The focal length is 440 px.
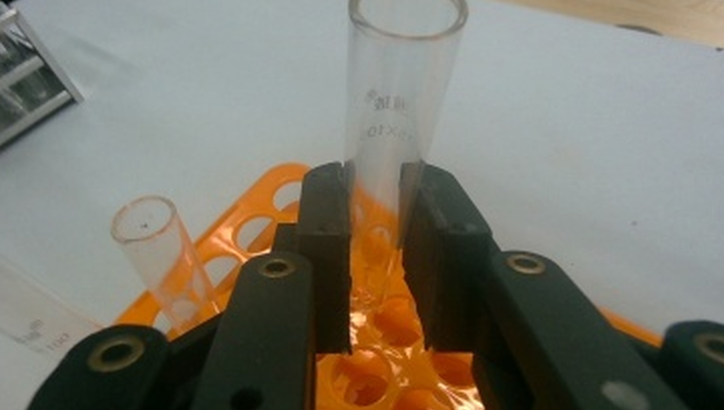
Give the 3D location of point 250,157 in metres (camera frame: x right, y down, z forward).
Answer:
(-0.070, -0.030, 0.271)

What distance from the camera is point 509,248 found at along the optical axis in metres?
0.216

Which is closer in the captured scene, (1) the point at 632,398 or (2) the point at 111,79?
(1) the point at 632,398

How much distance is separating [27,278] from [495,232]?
0.190m

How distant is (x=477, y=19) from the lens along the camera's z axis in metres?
0.335

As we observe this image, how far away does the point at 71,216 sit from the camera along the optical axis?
0.256m

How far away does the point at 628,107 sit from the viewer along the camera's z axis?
0.264 m

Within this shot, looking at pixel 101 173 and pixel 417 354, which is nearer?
pixel 417 354

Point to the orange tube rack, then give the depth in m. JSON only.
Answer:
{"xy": [264, 206], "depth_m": 0.184}

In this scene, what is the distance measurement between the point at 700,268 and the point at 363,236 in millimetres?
187

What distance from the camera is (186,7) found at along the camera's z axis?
39.7 cm

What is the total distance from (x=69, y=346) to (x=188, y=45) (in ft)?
0.989

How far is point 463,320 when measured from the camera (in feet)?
0.269

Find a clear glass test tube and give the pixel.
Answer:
(403, 95)

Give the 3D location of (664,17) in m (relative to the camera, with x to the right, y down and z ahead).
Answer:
(0.234, -0.146, 0.346)

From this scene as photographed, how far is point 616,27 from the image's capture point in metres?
0.345

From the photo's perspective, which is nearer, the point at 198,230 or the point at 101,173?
the point at 198,230

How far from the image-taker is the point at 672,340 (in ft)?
0.204

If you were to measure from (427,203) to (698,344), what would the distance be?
0.045 m
